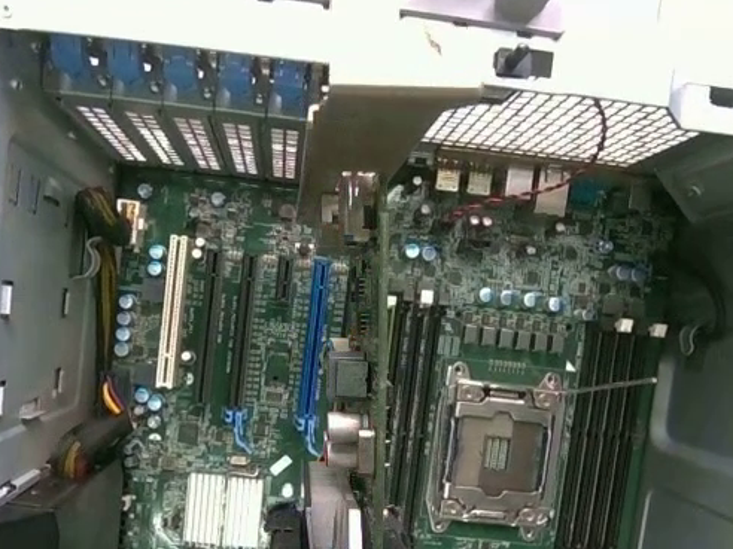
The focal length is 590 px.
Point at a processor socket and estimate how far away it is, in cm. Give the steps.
Pixel: (496, 445)
Edges: (487, 522), (503, 383)
Size in the image = sqrt((503 - 487)^2 + (522 - 383)^2) = 140 px
Actual size: about 8.3 cm
Depth = focal length * actual size / size in the image = 590 * 8.3 / 140 = 35.0 cm
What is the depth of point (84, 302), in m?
0.307
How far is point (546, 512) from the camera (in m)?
0.350
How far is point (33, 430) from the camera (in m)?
0.259
